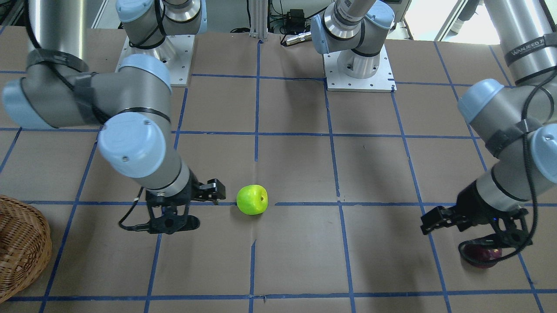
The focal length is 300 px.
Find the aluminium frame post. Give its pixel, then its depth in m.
(259, 29), 1.160 m
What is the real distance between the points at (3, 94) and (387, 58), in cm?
112.8
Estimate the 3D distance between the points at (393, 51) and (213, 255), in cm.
100.6
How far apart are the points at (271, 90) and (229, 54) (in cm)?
23.5
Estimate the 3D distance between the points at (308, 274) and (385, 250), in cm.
21.8
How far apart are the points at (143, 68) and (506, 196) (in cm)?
60.1
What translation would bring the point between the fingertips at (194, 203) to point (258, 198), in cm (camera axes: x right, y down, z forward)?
13.5, 0.4, 11.1
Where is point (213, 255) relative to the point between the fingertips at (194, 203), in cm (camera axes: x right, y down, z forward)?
2.0, 14.7, 9.9
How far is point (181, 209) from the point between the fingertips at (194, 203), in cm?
18.1
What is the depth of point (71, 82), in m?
0.429
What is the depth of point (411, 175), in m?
0.922
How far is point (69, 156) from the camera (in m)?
0.900
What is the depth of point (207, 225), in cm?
81.2
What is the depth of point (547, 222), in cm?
86.5
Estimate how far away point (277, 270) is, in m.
0.768
